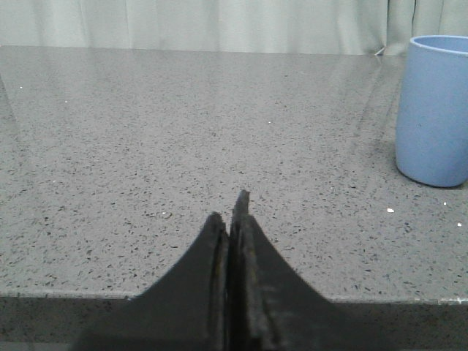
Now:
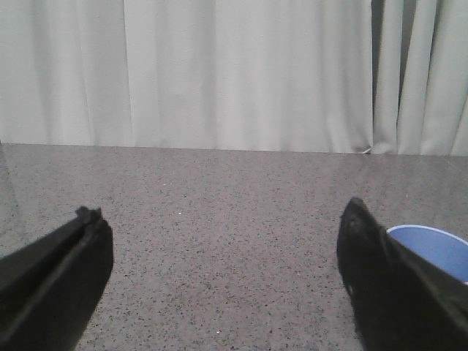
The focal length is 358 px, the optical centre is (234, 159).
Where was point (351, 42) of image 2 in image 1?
out of view
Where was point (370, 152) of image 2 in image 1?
[382, 53]
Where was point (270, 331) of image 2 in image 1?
[280, 165]
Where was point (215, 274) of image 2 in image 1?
[220, 129]
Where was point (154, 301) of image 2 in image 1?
[155, 145]
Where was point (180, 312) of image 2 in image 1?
[184, 152]
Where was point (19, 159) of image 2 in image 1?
[10, 57]
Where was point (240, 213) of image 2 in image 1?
[246, 93]
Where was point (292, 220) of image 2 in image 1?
[301, 97]
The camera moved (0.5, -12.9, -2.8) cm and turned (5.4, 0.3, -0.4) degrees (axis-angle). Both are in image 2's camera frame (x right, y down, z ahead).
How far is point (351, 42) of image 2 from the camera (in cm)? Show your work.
In image 1: out of view, so can't triangulate
Estimated depth ≈ 70.8 cm
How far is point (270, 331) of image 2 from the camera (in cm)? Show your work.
In image 1: (280, 165)
Lens distortion: small
Corrected for the turn = (280, 165) rotated by (-5.4, -0.3, 0.4) degrees = (278, 199)
Parallax in y = 199 − 331 = -132 px
Pixels from centre = 199 − 159 = 40 px
Depth = (focal length × move down − pixels from centre × move ahead) / parallax = (358 × (-12.9) − 40 × (-2.8)) / (-132) = (-4618.2 − (-112)) / (-132) = -4506.2 / (-132) = 34.1 cm
